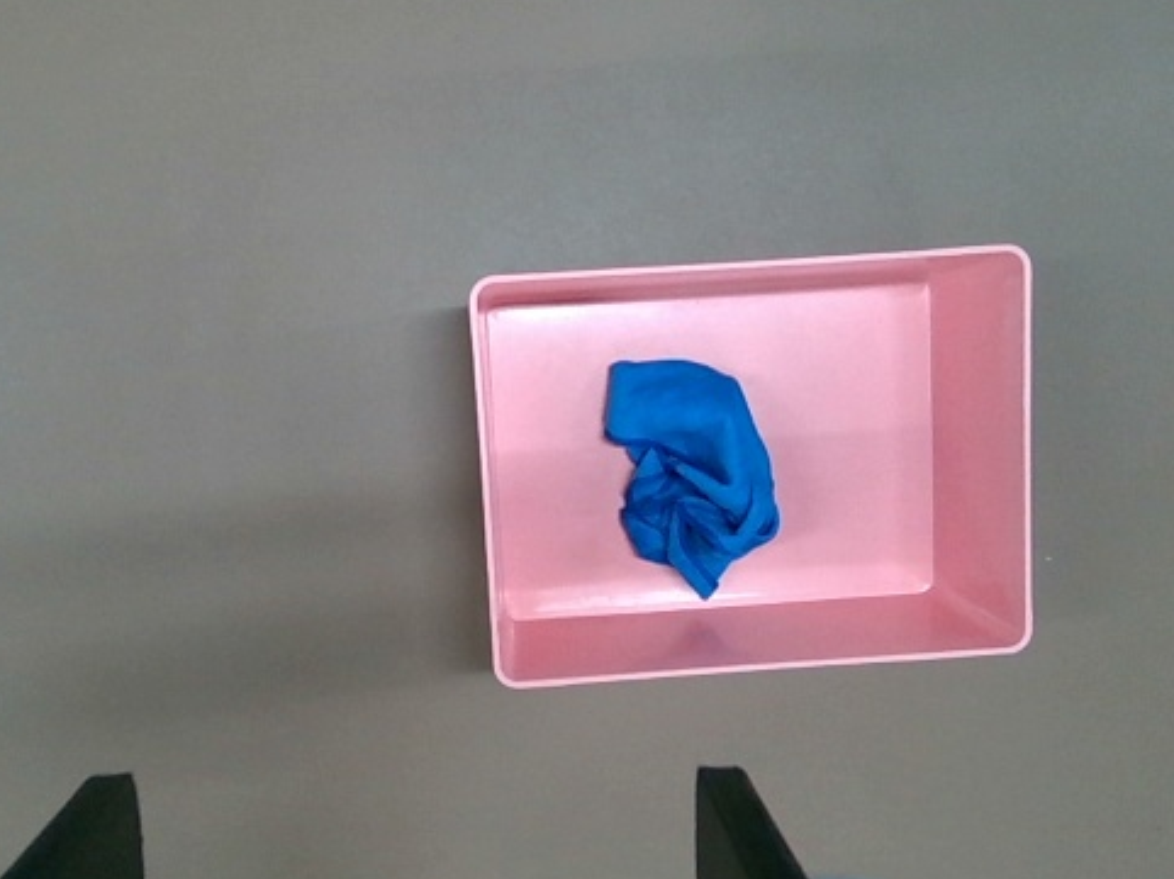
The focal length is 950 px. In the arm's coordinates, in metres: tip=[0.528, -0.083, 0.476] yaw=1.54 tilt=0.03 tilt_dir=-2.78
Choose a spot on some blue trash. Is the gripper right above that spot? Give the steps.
Blue trash: at (690, 471)
Spot straight below the gripper: (465, 473)
Offset right in the image: about 0.138 m
Offset up in the image: about 0.003 m
Image right, in the arm's axes = (cos(yaw), sin(yaw)) = (cos(1.54), sin(1.54)) = (0.031, 1.000)
Image up, in the arm's axes = (-sin(yaw), cos(yaw)) = (-1.000, 0.031)
Move = offset right * image right + offset up * image up = 0.138 * (0.031, 1.000) + 0.003 * (-1.000, 0.031) = (0.001, 0.138) m
Target = tip + move = (0.528, -0.083) + (0.001, 0.138) = (0.529, 0.055) m
Length of the move = sqrt(0.001^2 + 0.138^2) = 0.138 m
Lined up (within 0.02 m)? 0.138 >= 0.02, so no
